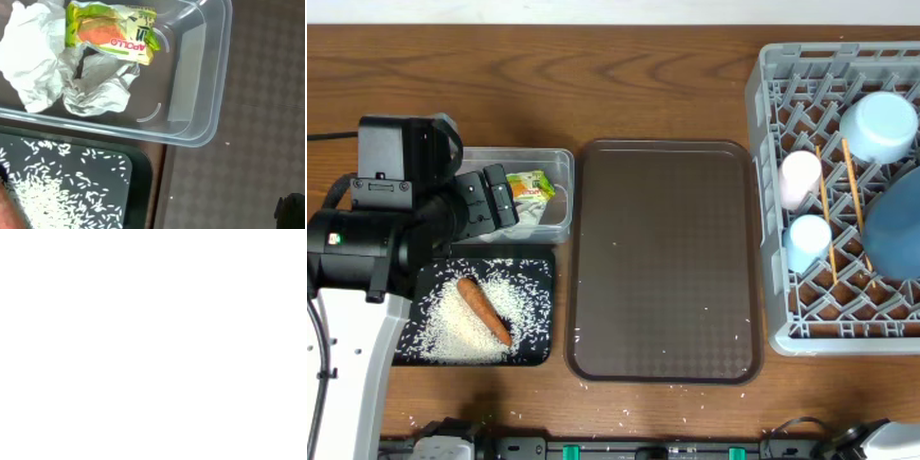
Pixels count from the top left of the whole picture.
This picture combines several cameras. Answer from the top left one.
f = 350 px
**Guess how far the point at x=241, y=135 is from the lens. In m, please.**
I'd estimate 0.387 metres.

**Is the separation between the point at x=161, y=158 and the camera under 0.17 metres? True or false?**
false

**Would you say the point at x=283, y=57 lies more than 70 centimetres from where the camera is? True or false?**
false

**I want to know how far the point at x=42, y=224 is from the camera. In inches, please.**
I'd estimate 12.7 inches.

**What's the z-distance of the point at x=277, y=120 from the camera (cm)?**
The depth is 40.0 centimetres.

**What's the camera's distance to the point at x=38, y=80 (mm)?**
I'd say 291 millimetres.

